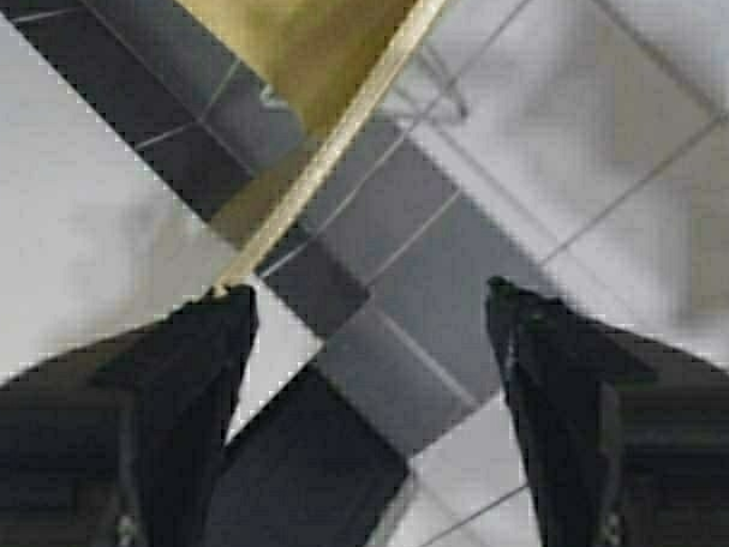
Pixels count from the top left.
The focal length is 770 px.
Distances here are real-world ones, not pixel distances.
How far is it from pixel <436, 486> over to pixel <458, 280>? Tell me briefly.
They're about 0.43 m apart.
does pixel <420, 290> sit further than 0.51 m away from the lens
yes
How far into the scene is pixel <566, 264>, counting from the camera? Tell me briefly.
About 1.11 m.
